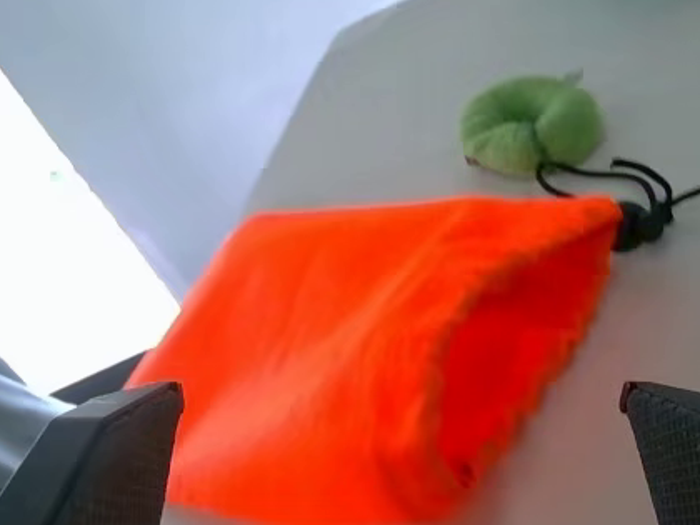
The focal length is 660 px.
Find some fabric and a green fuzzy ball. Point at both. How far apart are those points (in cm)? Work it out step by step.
Fabric: pixel (360, 354), depth ~ 18.9 cm
Green fuzzy ball: pixel (530, 120), depth ~ 30.2 cm
Gap across the image ~ 13.5 cm
Depth gap = 30.2 - 18.9 = 11.3 cm
Straight-line distance = sqrt(gap across the image**2 + depth gap**2) = sqrt(13.5**2 + 11.3**2) = 17.6 cm
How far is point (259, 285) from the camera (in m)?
0.297
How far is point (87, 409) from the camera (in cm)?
8.3
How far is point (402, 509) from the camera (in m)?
0.176
